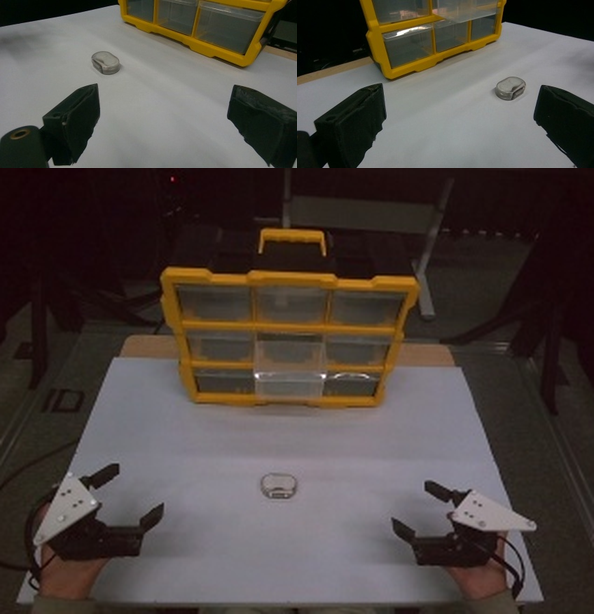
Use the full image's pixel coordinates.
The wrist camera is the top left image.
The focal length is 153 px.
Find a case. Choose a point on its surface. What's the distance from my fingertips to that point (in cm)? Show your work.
Where the fingertips would meet: pixel (160, 92), depth ≈ 11.2 cm
Case: pixel (106, 62), depth ≈ 28.4 cm
Forward = object depth - fingertip depth = 28.4 - 11.2 = 17.2 cm
Right of the fingertips ≈ -8.7 cm
Down from the fingertips ≈ -4.6 cm
Distance = sqrt(forward^2 + right^2 + down^2) = sqrt(17.2^2 + (-8.7)^2 + (-4.6)^2) = 19.8 cm
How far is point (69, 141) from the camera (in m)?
0.063
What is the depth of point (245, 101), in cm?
7.9
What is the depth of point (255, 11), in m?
0.257
